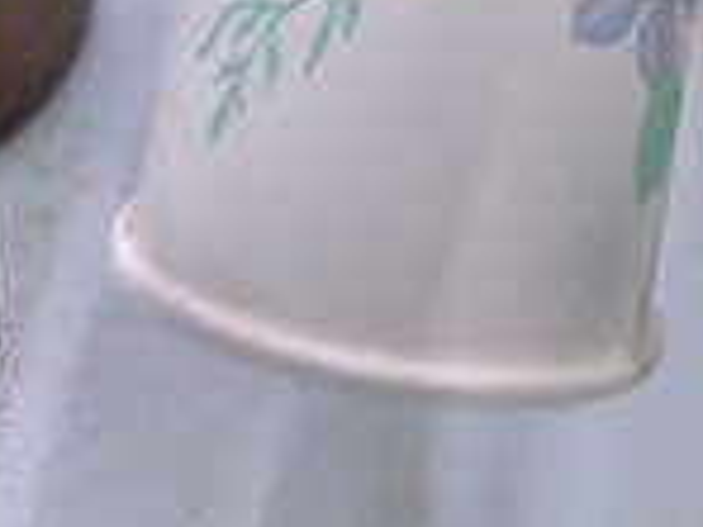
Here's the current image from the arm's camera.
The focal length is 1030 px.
Operator: Out of the point at (334,344) and the point at (586,477), which is closer in?
Robot: the point at (334,344)
Operator: Out of the point at (672,59) and the point at (73,505), which is closer in?
Robot: the point at (672,59)
Operator: Out of the point at (491,26) and the point at (505,458), which is closer in?
Robot: the point at (491,26)
Operator: Give me the depth of the point at (173,372). (Unit: inches) Round it.
Robot: 8 in
Operator: Distance of the point at (586,477) relative to the point at (173,372)? (Unit: inches) Round it.
Robot: 3 in
Operator: Compute the norm of the vector from the point at (73,505) to the point at (672,59). (Unit: inches) Round it.
Robot: 5 in
